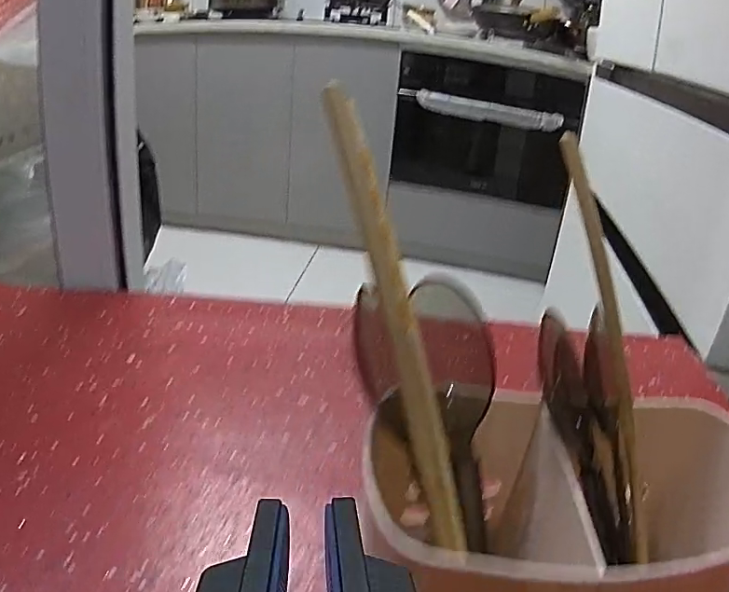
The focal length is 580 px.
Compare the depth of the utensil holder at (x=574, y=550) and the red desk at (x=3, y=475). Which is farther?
The red desk.

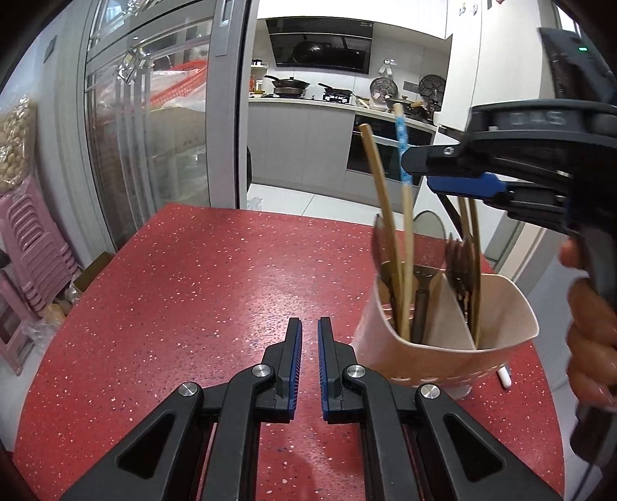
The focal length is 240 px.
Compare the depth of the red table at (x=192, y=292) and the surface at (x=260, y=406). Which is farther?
The red table at (x=192, y=292).

